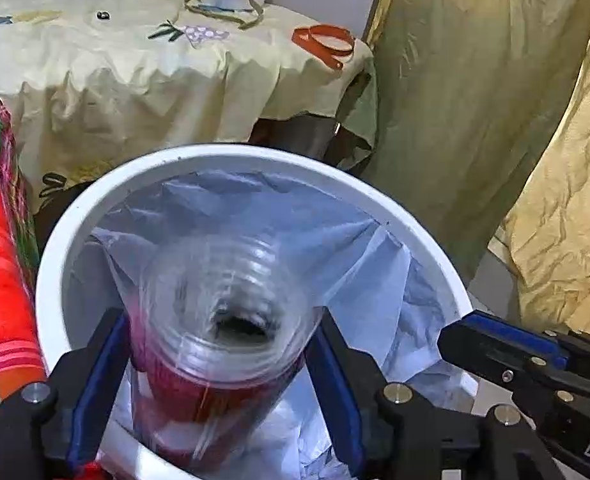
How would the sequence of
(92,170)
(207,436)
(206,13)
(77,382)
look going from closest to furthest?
1. (77,382)
2. (207,436)
3. (92,170)
4. (206,13)

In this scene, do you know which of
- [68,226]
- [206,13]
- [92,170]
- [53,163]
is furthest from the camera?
[206,13]

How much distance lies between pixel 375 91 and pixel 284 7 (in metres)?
0.391

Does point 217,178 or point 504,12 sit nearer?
point 217,178

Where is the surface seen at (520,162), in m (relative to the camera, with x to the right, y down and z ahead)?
(0.568, -0.174, 0.852)

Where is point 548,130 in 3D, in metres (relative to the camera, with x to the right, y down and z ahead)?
(0.622, -0.238, 0.778)

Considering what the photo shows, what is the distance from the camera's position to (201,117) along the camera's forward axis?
644mm

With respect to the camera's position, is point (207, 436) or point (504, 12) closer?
point (207, 436)

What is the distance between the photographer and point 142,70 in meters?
0.532

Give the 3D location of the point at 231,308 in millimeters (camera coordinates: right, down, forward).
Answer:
(-16, 18, 101)

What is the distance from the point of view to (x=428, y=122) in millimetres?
899

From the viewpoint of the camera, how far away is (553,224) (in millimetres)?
864

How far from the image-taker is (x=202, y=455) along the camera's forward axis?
118 mm

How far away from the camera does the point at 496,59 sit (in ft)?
2.390

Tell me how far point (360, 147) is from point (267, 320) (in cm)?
98.5

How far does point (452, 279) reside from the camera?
0.243 metres

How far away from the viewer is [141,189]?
0.234 m

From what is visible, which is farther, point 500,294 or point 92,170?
point 500,294

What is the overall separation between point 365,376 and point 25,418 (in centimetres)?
7.5

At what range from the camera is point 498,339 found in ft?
0.479

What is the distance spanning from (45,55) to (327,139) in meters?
0.767

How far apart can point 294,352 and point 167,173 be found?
0.613 feet
